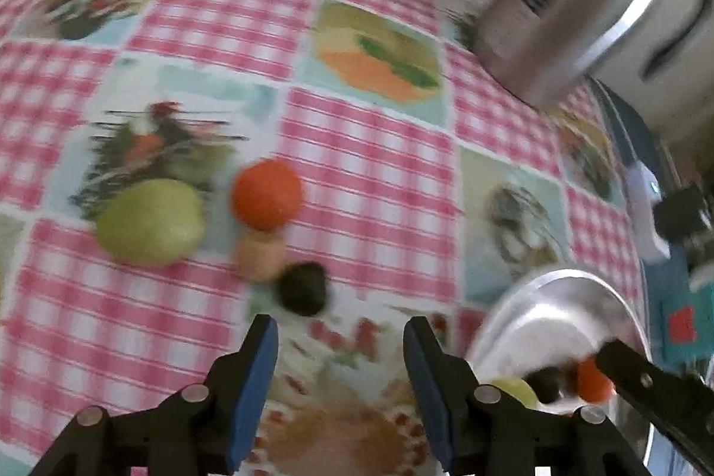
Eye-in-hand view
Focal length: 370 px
<question>Disregarding distance from the camera, which is smaller: the dark fruit at (304,289) or the green fruit at (151,221)?</question>
<answer>The dark fruit</answer>
<question>Which direction, right or left, would a robot push the longan to get it to the green fruit at (151,221)?</question>
<answer>Left</answer>
<question>Determine if the green fruit at (151,221) sits right or left of the dark fruit at (304,289) in the picture.</question>
<answer>Left</answer>
